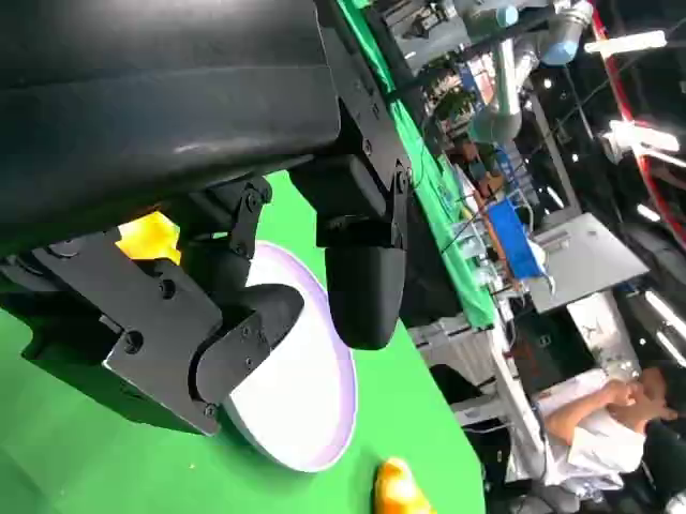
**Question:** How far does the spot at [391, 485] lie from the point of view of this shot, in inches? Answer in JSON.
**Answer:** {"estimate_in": 15.9}

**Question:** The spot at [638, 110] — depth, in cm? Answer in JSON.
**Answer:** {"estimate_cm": 465.5}

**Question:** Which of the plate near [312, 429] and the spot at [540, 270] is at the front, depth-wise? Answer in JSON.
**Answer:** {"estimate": "plate near [312, 429]"}

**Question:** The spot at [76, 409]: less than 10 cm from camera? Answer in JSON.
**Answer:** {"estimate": false}

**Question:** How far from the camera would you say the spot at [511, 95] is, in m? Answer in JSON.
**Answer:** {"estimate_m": 1.545}

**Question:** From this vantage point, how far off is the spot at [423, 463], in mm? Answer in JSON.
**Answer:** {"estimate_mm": 553}

